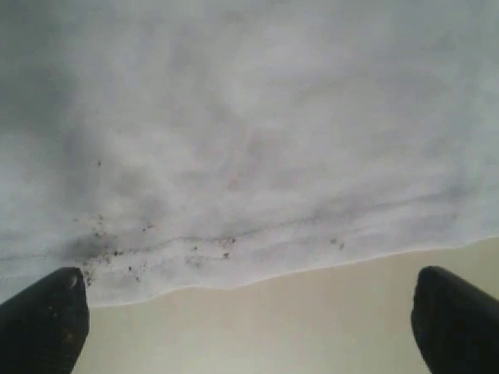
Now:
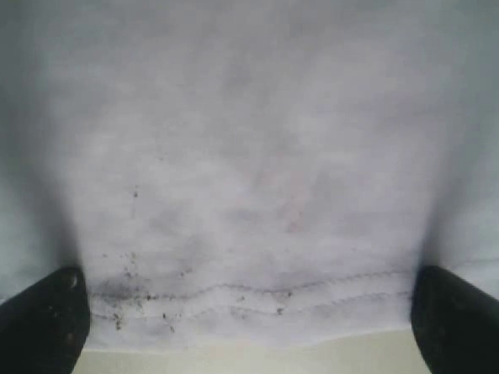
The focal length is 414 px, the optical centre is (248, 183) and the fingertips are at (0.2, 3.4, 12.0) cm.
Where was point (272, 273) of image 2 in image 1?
[218, 224]
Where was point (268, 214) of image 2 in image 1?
[212, 175]
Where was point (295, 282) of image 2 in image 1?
[238, 230]
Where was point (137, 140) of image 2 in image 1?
[99, 118]
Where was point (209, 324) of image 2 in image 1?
[169, 273]
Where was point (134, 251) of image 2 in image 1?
[101, 213]
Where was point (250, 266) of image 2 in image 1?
[200, 220]
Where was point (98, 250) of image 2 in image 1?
[68, 215]
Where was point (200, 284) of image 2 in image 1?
[160, 238]
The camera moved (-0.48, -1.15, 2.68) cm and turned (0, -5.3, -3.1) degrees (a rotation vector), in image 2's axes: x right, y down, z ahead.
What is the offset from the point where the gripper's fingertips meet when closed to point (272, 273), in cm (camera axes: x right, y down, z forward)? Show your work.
Same point in image 1: (218, 224)
Lens distortion: small
Corrected for the turn = (218, 224) rotated by (0, 5.3, 3.1) degrees = (254, 223)
Disparity in y = 223 - 273 = -50 px
Pixels from centre = 223 - 183 = 40 px
Depth = (focal length · move down - pixels from centre · move ahead) / disparity = (414 · (-1.15) - 40 · 2.68) / (-50) = (-476.1 - 107.2) / (-50) = -583.3 / (-50) = 11.7 cm
Right of the camera = (x - centre x) · depth / focal length = (272 - 248) · 11.7 / 414 = 0.7 cm
Down from the camera = (y - centre y) · depth / focal length = (273 - 183) · 11.7 / 414 = 2.5 cm
Offset = (right, down, depth) - fingertips = (0.7, 2.5, 11.7) - (0.2, 3.4, 12.0) = (0.5, -0.9, -0.3) cm
Between the fingers? yes
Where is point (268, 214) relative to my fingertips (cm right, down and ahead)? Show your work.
Same point in image 1: (212, 175)
Lens distortion: small
Corrected for the turn = (212, 175) rotated by (0, 5.3, 3.1) degrees = (251, 174)
Disparity in y = 174 - 214 = -40 px
Pixels from centre = 174 - 183 = -9 px
Depth = (focal length · move down - pixels from centre · move ahead) / disparity = (414 · (-1.15) - (-9) · 2.68) / (-40) = (-476.1 - (-24.12)) / (-40) = -451.98 / (-40) = 11.3 cm
Right of the camera = (x - centre x) · depth / focal length = (268 - 248) · 11.3 / 414 = 0.5 cm
Down from the camera = (y - centre y) · depth / focal length = (214 - 183) · 11.3 / 414 = 0.8 cm
Offset = (right, down, depth) - fingertips = (0.5, 0.8, 11.3) - (0.2, 3.4, 12.0) = (0.3, -2.6, -0.7) cm
Between the fingers? no
